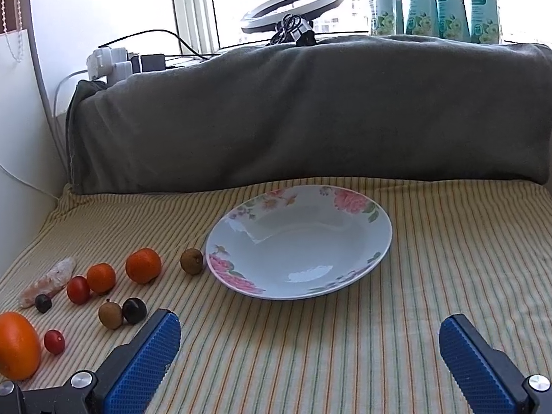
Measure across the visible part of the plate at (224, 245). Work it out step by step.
Real span ≈ 17.6 cm
Edges: (206, 259), (391, 226)
Apparent span = √((391 − 206)² + (259 − 226)²) = 188 px
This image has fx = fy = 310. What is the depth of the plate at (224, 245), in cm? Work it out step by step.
Distance from the camera = focal length × real span ÷ apparent span = 310 × 17.6 ÷ 188 = 29.0 cm
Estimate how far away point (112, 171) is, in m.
0.464
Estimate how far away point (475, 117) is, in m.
0.341
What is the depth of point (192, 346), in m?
0.230
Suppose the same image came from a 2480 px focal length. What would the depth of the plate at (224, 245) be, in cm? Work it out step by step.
Distance from the camera = focal length × real span ÷ apparent span = 2480 × 17.6 ÷ 188 = 232.2 cm
